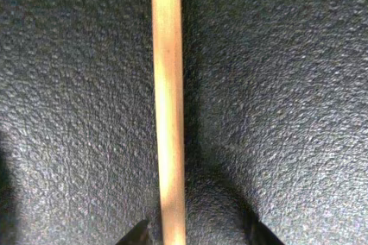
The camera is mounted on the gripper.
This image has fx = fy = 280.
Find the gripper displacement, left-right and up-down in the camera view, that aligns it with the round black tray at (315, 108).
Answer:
The alignment correction needed for the round black tray at (315, 108) in the gripper's frame is 0.035m to the right and 0.043m up.
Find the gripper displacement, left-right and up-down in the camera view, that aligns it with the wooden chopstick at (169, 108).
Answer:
The alignment correction needed for the wooden chopstick at (169, 108) in the gripper's frame is 0.008m to the left and 0.045m up.
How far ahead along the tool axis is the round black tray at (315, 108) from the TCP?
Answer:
The forward offset of the round black tray at (315, 108) from the gripper's fingertips along the tool axis is 0.008m.
